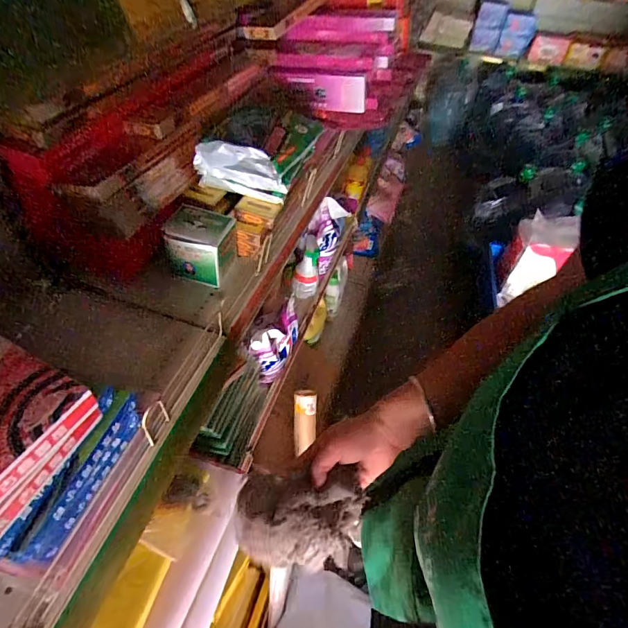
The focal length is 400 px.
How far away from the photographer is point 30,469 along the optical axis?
0.270m

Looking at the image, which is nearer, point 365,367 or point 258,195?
point 258,195

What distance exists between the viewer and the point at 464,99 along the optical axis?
2.330 metres

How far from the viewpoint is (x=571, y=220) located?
1.362m

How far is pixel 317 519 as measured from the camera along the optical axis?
395mm

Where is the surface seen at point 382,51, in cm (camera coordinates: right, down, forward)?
(13.8, -52.3, 79.4)

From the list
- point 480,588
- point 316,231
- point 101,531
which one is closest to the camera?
point 480,588

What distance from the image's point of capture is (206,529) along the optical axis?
59.4cm

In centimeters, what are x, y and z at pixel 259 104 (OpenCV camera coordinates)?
(-10.6, -40.9, 77.6)

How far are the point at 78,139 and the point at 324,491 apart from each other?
1.671 feet

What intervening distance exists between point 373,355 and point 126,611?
3.777ft

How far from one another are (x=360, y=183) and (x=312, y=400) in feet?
2.497

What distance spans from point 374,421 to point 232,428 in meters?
0.368

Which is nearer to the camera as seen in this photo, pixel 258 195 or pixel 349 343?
pixel 258 195

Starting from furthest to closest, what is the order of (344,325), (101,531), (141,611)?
(344,325) → (141,611) → (101,531)

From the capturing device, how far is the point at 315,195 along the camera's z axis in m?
0.797

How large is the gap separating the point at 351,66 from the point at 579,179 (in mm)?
1290

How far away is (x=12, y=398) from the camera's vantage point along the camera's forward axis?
0.923 ft

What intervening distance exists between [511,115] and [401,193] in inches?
37.34

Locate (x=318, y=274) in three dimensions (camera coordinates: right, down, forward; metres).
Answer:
(0.012, -0.109, 1.090)

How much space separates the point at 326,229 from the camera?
1065 mm

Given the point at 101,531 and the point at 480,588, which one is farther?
the point at 101,531

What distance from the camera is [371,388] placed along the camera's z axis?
5.015ft
